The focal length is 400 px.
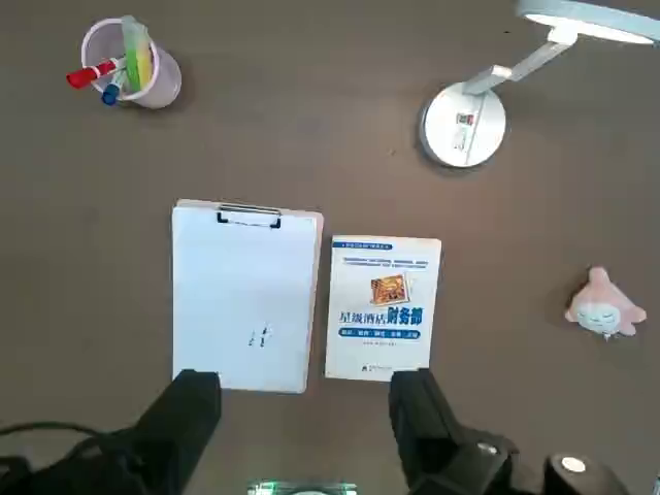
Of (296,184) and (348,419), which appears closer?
(296,184)

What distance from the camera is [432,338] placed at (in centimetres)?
66.9

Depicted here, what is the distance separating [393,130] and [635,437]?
2.356 feet

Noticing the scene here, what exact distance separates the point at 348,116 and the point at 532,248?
1.191 ft

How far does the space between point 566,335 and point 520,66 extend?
1.531ft

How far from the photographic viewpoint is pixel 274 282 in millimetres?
629

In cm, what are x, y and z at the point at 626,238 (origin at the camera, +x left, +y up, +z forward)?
(-48.1, 2.1, 64.8)

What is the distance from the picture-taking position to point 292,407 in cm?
68.6

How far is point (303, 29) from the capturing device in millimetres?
559

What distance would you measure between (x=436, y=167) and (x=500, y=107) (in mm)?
119

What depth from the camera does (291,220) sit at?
0.607 m

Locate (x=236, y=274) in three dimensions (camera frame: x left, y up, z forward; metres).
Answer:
(0.151, -0.036, 0.623)

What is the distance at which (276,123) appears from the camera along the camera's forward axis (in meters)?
0.584

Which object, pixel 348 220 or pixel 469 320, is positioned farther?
pixel 469 320

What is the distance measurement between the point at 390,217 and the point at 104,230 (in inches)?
17.29

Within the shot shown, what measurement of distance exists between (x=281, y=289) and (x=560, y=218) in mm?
461

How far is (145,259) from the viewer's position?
61.8cm

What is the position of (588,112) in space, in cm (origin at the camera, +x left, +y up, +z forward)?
(-38.8, 21.1, 60.1)

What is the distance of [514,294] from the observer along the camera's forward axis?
65.9 centimetres

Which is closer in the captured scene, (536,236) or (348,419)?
(536,236)

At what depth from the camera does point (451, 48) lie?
573mm
